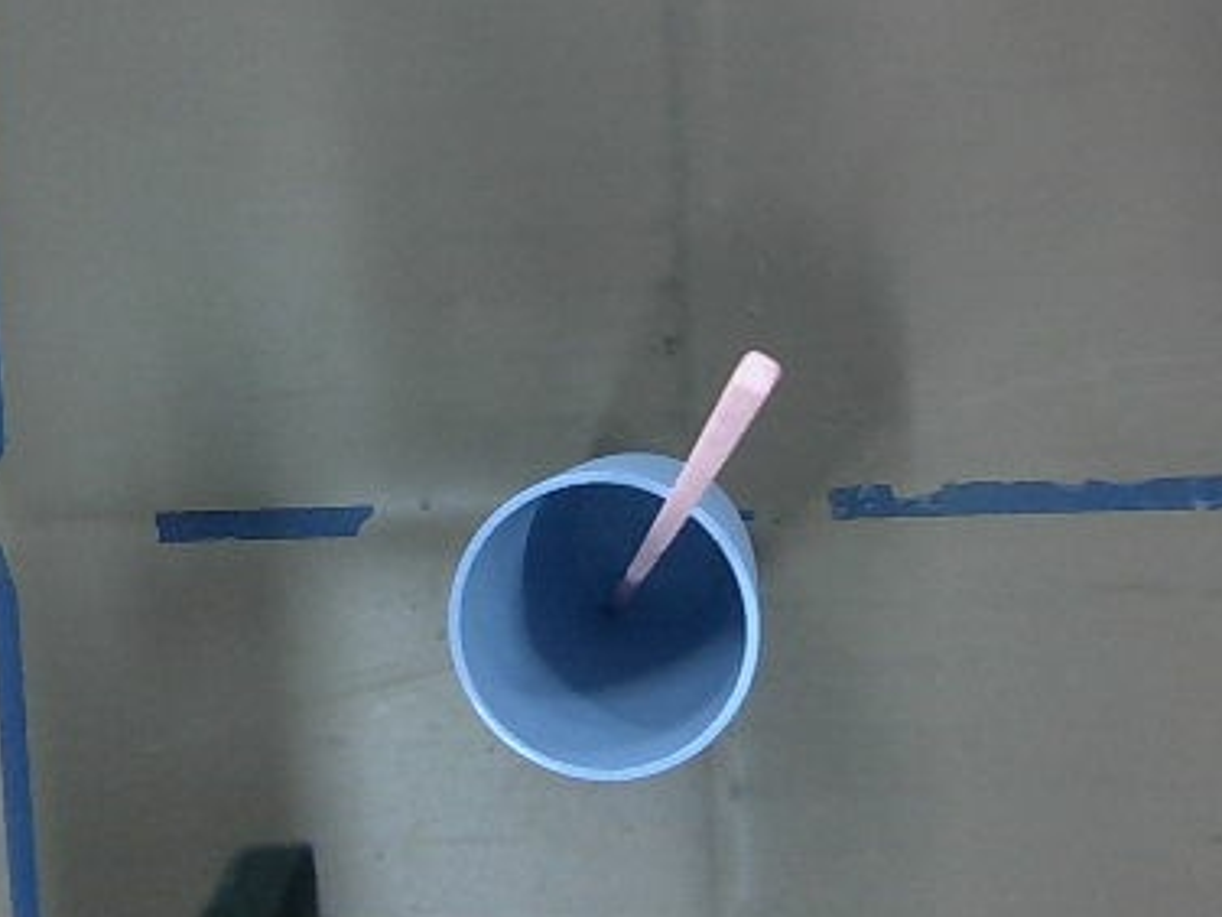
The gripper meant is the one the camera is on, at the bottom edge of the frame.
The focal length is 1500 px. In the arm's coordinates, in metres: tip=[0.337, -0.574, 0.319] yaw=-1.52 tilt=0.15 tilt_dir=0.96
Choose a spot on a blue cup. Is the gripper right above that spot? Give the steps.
Blue cup: pixel (602, 694)
Where the gripper would land: (817, 508)
Offset right in the picture ~ -0.061 m
Offset up in the picture ~ -0.047 m
Picture right, in the arm's axes = (cos(yaw), sin(yaw)) = (cos(-1.52), sin(-1.52)) = (0.051, -0.999)
Picture up, in the arm's axes = (-sin(yaw), cos(yaw)) = (0.999, 0.051)
Move = offset right * picture right + offset up * picture up = -0.061 * (0.051, -0.999) + (-0.047) * (0.999, 0.051) = (-0.050, 0.059) m
New position = tip + move = (0.337, -0.574) + (-0.050, 0.059) = (0.287, -0.515) m
Length of the move = sqrt((-0.050)**2 + 0.059**2) = 0.077 m
Lined up (within 0.02 m)? 0.077 >= 0.02, so no
